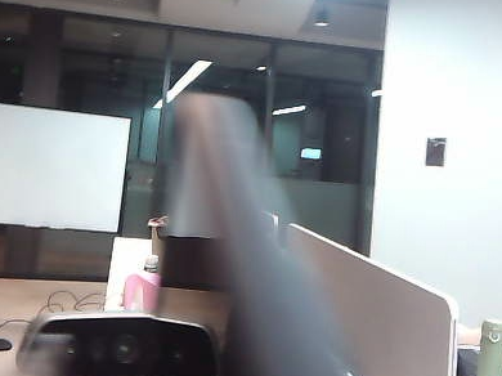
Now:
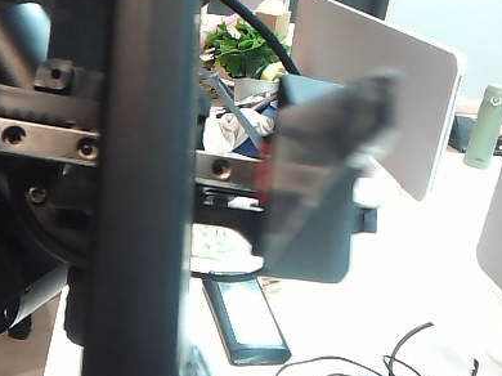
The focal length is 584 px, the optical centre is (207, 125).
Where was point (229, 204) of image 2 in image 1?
out of view
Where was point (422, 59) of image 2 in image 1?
[415, 302]
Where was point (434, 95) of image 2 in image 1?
[433, 340]
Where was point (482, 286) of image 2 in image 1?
out of view
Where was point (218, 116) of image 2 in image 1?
hidden
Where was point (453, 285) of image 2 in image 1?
out of view
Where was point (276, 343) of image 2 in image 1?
out of view
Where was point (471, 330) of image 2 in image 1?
out of view
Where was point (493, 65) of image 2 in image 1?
[484, 283]
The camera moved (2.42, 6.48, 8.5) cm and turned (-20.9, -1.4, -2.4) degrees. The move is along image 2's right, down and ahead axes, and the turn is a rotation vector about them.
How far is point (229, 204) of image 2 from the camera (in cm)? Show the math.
Match in image 1: out of view, so can't triangulate
Depth: about 18.6 cm
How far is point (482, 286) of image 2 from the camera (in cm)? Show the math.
Match in image 1: out of view, so can't triangulate
Depth: about 100.7 cm
